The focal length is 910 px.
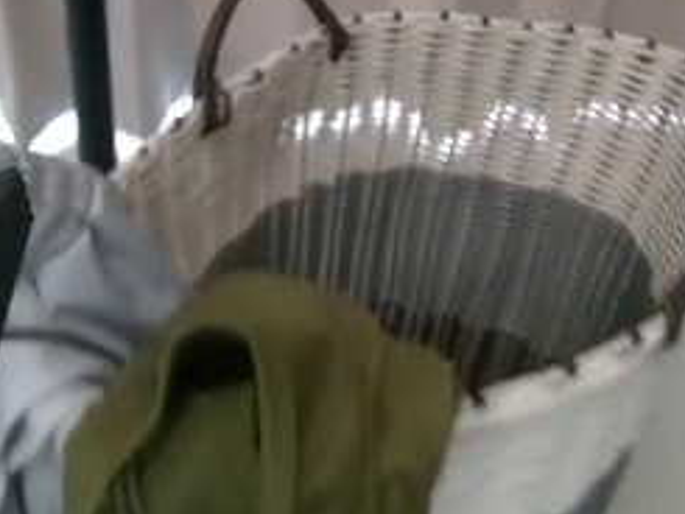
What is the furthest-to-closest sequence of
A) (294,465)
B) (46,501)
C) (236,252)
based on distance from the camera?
(236,252)
(46,501)
(294,465)

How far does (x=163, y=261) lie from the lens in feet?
1.473

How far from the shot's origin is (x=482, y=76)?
71.1 cm

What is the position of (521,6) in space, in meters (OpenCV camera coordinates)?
(0.252, -0.356, 1.287)

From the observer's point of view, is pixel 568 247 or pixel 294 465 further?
pixel 568 247

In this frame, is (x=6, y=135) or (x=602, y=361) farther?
(x=6, y=135)

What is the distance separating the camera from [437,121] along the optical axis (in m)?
0.734

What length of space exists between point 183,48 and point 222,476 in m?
1.000

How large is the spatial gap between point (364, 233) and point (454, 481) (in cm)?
38.8

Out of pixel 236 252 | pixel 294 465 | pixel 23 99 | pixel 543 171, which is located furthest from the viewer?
pixel 23 99

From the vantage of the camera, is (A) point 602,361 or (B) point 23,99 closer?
(A) point 602,361

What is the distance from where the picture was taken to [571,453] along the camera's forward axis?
45.0 centimetres

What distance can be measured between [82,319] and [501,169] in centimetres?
44.3

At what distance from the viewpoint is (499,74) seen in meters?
0.711

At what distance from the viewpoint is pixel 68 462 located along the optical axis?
0.368m

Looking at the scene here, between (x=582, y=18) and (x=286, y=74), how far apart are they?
788 mm

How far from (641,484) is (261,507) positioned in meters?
0.676

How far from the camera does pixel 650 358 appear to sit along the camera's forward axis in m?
0.429

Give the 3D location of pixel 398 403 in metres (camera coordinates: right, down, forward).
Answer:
(0.021, 0.056, 0.354)

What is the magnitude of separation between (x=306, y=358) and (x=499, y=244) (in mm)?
494

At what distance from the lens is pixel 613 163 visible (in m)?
0.740

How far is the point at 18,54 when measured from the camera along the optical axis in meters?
1.188

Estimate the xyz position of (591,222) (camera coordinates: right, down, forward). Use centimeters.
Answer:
(20.6, -3.0, 76.6)
